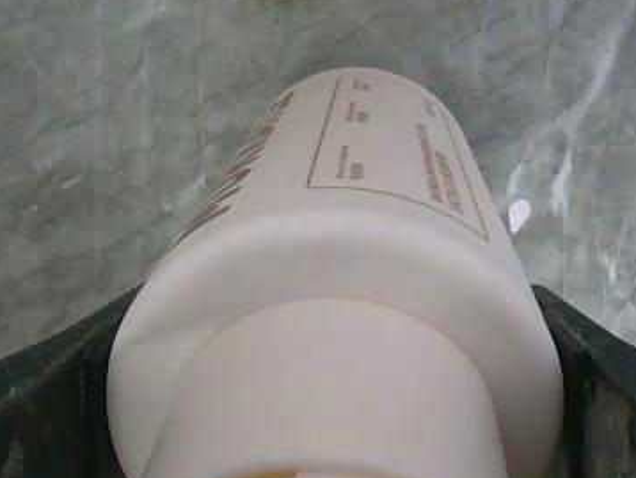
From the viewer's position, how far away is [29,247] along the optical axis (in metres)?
0.240

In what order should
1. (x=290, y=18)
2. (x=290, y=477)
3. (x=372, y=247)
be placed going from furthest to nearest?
(x=290, y=18)
(x=372, y=247)
(x=290, y=477)

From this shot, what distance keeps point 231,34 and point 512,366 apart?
158 millimetres

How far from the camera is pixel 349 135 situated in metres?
0.133

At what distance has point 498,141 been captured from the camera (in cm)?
22.4

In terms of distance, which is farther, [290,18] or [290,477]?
[290,18]

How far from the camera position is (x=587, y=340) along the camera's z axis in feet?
0.341

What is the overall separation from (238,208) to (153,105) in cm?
13.5

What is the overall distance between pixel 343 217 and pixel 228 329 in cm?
2.2

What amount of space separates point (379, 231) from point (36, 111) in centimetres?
17.2

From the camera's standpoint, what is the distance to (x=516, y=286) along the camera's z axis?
4.00 inches

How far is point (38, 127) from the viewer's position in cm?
23.1

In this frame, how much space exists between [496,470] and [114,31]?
7.43 inches

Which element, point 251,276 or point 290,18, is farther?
point 290,18

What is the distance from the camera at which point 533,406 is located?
0.337 ft

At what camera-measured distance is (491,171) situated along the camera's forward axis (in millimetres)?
226

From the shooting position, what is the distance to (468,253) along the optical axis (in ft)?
0.322

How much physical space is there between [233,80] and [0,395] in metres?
0.154

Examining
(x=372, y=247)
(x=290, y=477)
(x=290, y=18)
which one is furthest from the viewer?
(x=290, y=18)

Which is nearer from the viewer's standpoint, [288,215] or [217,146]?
[288,215]

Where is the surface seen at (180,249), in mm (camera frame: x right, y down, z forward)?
(-20, 1, 103)

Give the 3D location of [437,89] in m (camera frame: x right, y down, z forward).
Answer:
(0.039, -0.048, 0.222)

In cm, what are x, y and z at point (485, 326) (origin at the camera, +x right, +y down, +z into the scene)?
(2.4, 1.2, 9.8)
